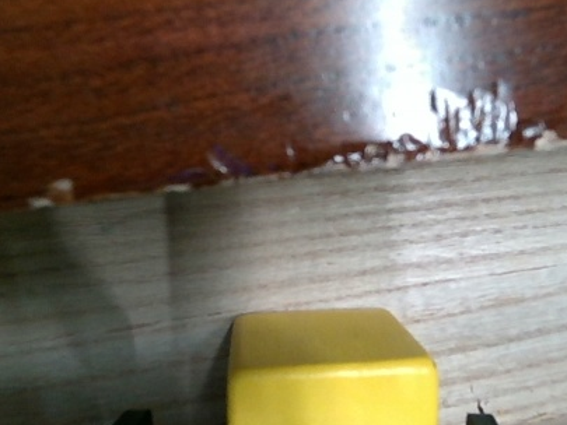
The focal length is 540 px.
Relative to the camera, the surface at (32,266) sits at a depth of 6in.
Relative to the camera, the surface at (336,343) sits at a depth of 5in.
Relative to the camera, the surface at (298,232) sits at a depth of 6in.
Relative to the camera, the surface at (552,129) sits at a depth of 3in.
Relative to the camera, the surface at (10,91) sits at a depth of 3in.
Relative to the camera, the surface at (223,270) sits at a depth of 6in.
